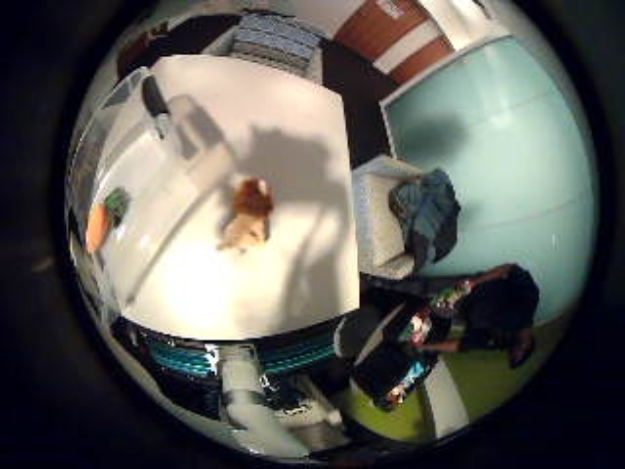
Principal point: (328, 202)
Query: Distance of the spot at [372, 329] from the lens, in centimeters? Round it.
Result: 123 cm.
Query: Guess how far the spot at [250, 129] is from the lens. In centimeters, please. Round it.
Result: 33 cm.
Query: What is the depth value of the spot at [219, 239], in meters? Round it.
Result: 0.25 m.
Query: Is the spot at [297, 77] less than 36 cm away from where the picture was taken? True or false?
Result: False.
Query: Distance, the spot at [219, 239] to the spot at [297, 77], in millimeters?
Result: 608 mm.
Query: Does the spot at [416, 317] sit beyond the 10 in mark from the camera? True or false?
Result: True.
